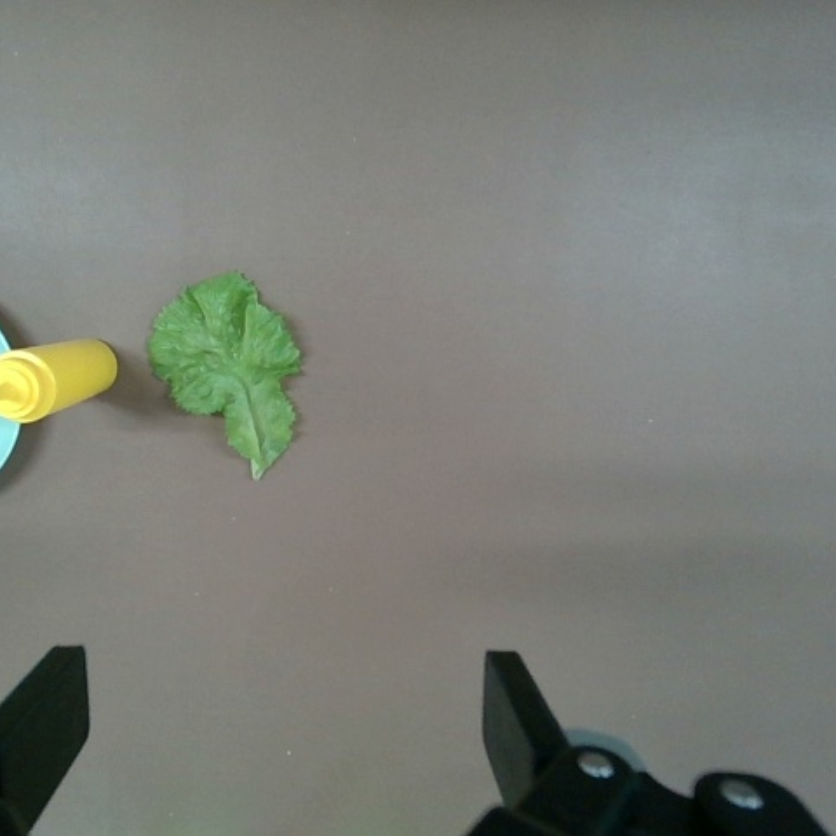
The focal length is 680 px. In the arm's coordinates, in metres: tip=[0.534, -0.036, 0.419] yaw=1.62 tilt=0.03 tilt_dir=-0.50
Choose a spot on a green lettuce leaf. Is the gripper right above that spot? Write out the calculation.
Green lettuce leaf: at (222, 349)
Going straight down, the gripper lands at: (328, 420)
Offset right in the picture ≈ -0.086 m
Offset up in the picture ≈ 0.062 m
Picture right, in the arm's axes = (cos(yaw), sin(yaw)) = (cos(1.62), sin(1.62)) = (-0.049, 0.999)
Picture up, in the arm's axes = (-sin(yaw), cos(yaw)) = (-0.999, -0.049)
Move = offset right × picture right + offset up × picture up = -0.086 × (-0.049, 0.999) + 0.062 × (-0.999, -0.049) = (-0.058, -0.089) m
New position = tip + move = (0.534, -0.036) + (-0.058, -0.089) = (0.476, -0.125) m
Distance to move = √((-0.058)² + (-0.089)²) = 0.106 m
Lined up (within 0.02 m)? 0.106 ≥ 0.02, so no
